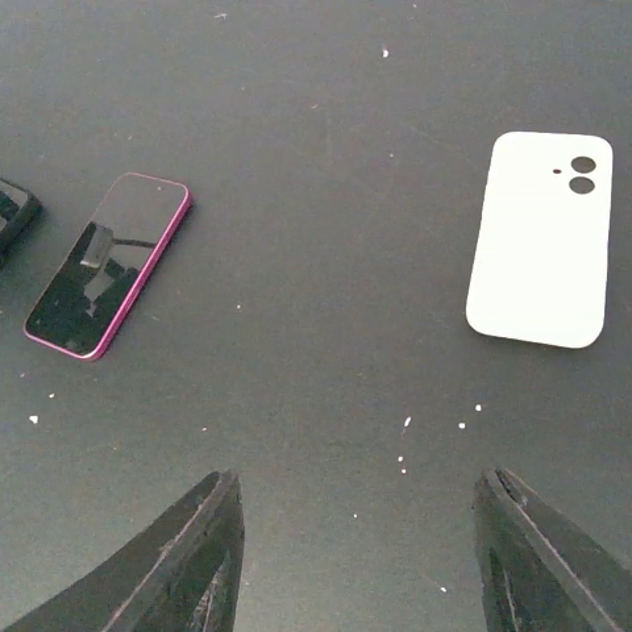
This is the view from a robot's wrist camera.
> From this vantage point, how far off is the pale pink soft-rimmed case @ column 121, row 312?
About 14.1 inches.
> Along the direction of approach, how far does the magenta phone @ column 80, row 310 lie ahead of the tips?
About 10.1 inches.
